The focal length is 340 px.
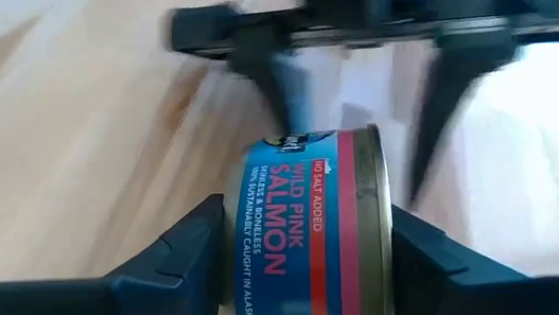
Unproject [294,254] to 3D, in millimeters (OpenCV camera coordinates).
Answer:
(3, 21, 76)

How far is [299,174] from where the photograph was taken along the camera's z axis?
3.37 inches

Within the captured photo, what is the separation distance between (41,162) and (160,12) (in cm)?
12.1

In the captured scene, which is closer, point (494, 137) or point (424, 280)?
point (424, 280)

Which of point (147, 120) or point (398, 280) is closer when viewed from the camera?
point (398, 280)

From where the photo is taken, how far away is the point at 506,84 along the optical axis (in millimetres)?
271

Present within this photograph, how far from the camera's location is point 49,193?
148mm

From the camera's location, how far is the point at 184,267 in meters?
0.06

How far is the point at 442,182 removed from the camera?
0.21 meters

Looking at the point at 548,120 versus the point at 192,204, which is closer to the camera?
the point at 192,204

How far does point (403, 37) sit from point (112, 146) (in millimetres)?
143

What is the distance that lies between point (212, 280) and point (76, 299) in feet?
0.15

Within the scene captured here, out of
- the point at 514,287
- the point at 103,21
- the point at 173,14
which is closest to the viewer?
the point at 514,287

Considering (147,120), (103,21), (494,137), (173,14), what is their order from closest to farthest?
(173,14) < (147,120) < (103,21) < (494,137)

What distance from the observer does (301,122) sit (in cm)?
16.7

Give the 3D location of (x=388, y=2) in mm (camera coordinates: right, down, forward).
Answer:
(43, -61, 135)

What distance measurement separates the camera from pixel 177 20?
0.514ft

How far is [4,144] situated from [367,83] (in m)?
0.21

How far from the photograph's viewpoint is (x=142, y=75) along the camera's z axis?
0.624ft

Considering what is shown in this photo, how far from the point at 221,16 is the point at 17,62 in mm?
117

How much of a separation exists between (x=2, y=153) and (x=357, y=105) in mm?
192

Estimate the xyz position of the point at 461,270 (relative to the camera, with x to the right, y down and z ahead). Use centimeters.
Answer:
(3.2, 2.0, 6.3)

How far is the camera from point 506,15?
0.13m
